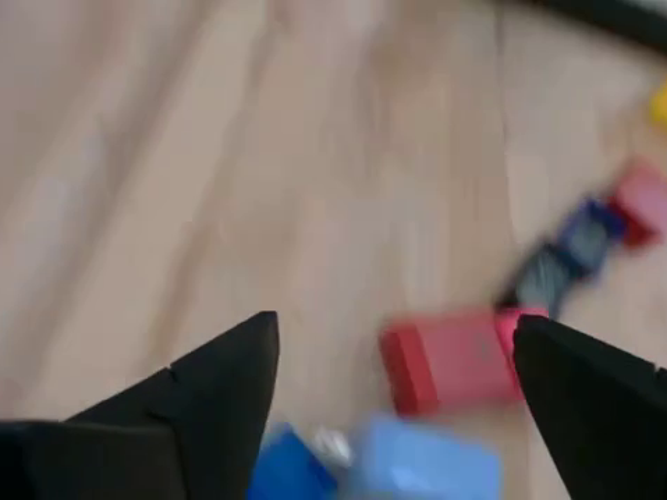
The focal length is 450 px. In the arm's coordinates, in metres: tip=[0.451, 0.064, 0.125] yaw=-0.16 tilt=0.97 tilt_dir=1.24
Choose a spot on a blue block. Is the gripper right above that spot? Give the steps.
Blue block: at (418, 463)
Spot straight below the gripper: (311, 433)
Gap right in the image ≈ 0.034 m
Gap up in the image ≈ -0.017 m
Image right, in the arm's axes = (cos(yaw), sin(yaw)) = (cos(-0.16), sin(-0.16)) = (0.987, -0.159)
Image up, in the arm's axes = (-sin(yaw), cos(yaw)) = (0.159, 0.987)
Move = gap right × image right + gap up × image up = 0.034 × (0.987, -0.159) + (-0.017) × (0.159, 0.987) = (0.031, -0.022) m
Goal = tip + move = (0.451, 0.064) + (0.031, -0.022) = (0.482, 0.042) m
Length of the move = √(0.031² + (-0.022)²) = 0.038 m
Lined up (within 0.02 m)? 0.038 ≥ 0.02, so no
